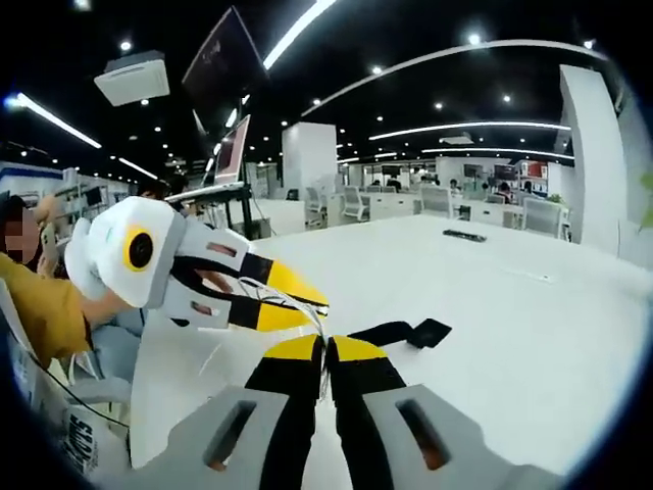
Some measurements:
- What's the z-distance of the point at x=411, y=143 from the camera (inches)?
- 200.5 inches from the camera.
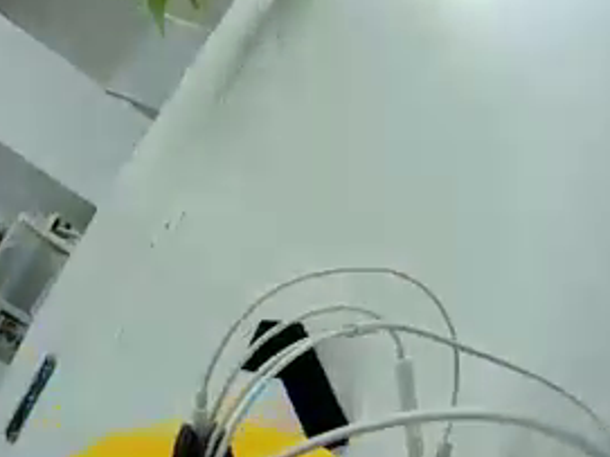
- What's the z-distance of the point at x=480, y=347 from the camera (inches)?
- 7.5 inches from the camera.
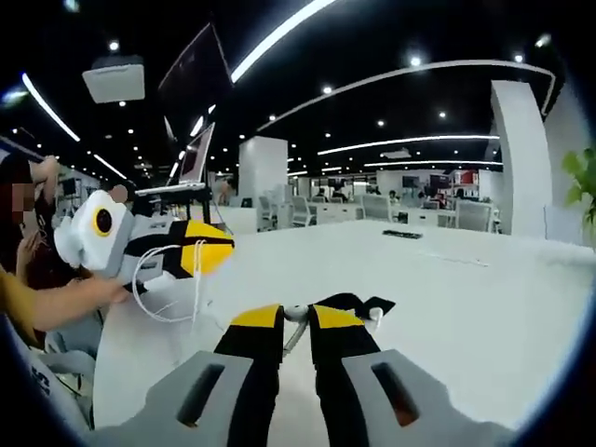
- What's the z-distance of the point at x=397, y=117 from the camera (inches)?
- 132.4 inches from the camera.
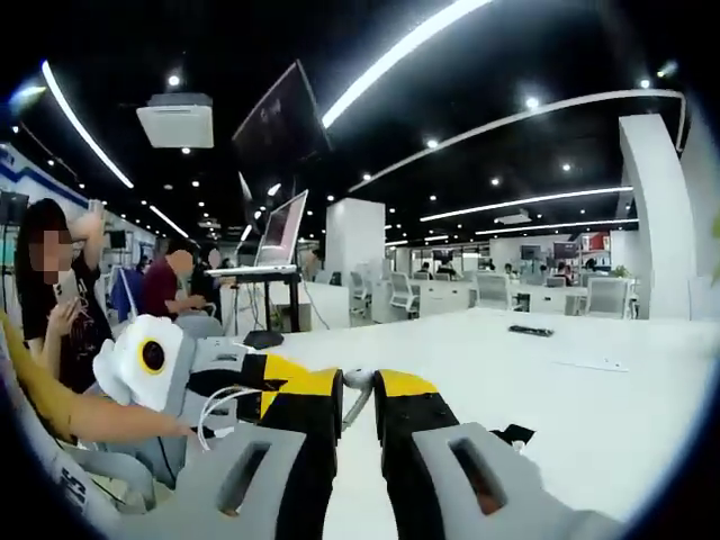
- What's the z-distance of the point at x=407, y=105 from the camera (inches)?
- 89.5 inches from the camera.
